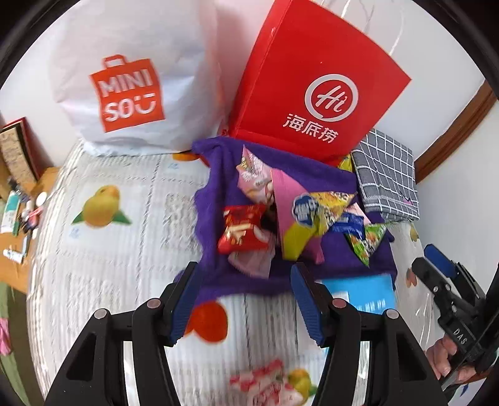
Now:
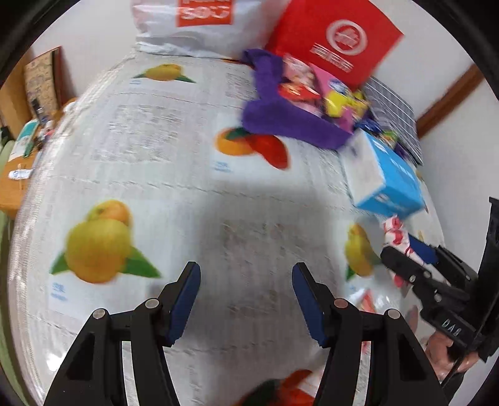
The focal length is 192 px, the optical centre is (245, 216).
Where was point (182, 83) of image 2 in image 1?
[117, 230]
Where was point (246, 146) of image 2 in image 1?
hidden
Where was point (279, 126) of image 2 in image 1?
[216, 297]
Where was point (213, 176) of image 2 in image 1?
hidden
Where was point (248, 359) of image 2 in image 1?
out of view
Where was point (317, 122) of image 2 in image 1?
[261, 285]
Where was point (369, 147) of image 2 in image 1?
hidden
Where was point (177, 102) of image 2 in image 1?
[113, 270]
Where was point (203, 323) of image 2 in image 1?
out of view
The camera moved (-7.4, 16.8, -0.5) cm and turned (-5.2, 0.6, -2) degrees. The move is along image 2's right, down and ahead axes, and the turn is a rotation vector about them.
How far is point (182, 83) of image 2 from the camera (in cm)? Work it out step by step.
Match in image 1: (117, 230)
Lens distortion: too large to triangulate
Depth ≈ 19.7 cm
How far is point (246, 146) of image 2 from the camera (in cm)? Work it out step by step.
Match in image 1: hidden, so can't triangulate
Depth ≈ 18.5 cm
